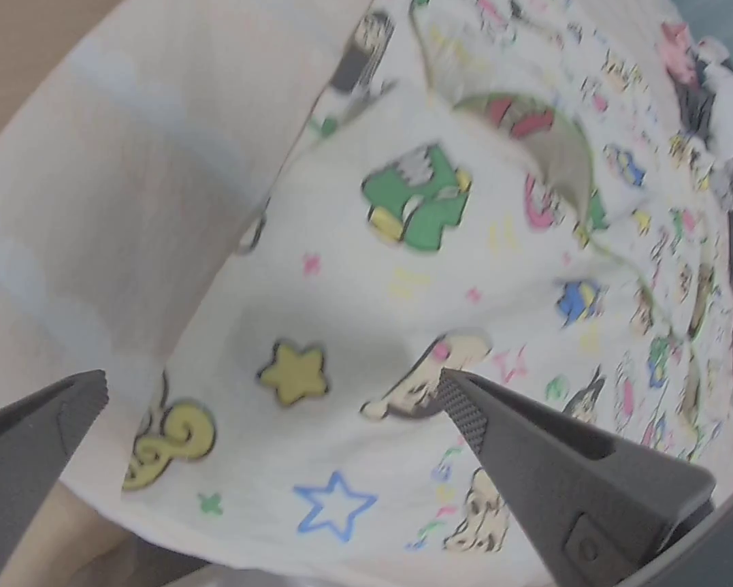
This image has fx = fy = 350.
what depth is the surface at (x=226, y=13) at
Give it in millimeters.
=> approx. 112 mm
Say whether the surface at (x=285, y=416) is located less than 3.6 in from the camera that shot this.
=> no
